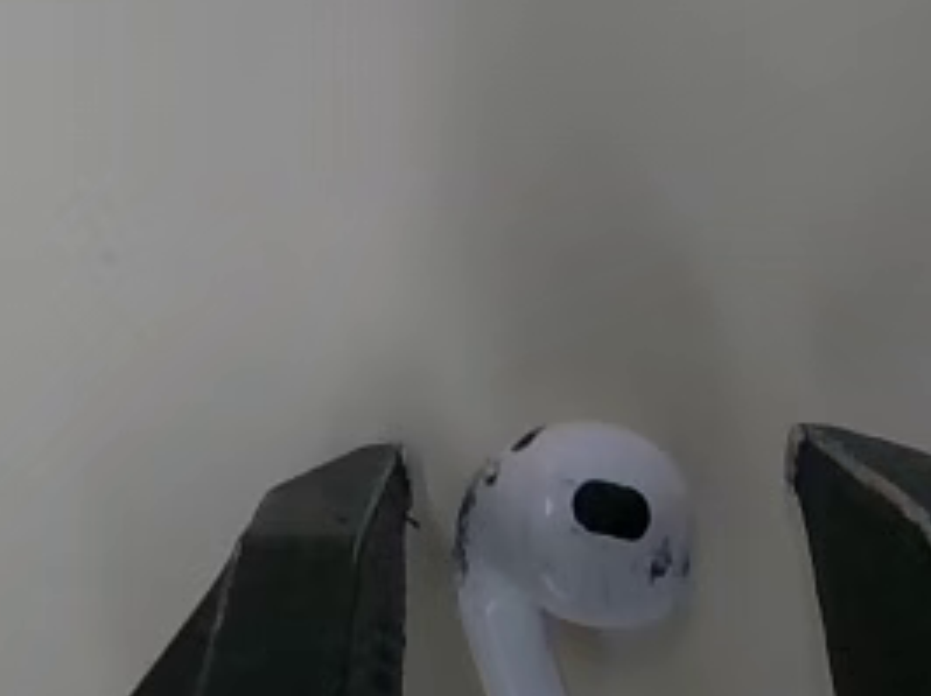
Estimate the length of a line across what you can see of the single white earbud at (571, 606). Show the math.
Real span ≈ 1.6 cm
Edge pixels: (460, 606), (677, 606)
Apparent span = 677 - 460 = 217 px
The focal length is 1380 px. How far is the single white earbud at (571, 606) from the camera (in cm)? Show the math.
Depth = focal length × real span / apparent span = 1380 × 1.6 / 217 = 10.2 cm
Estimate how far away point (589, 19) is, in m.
0.100
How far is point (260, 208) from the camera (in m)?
0.099
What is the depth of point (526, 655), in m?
0.099
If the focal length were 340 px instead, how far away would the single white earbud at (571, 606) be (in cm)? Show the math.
Depth = focal length × real span / apparent span = 340 × 1.6 / 217 = 2.5 cm
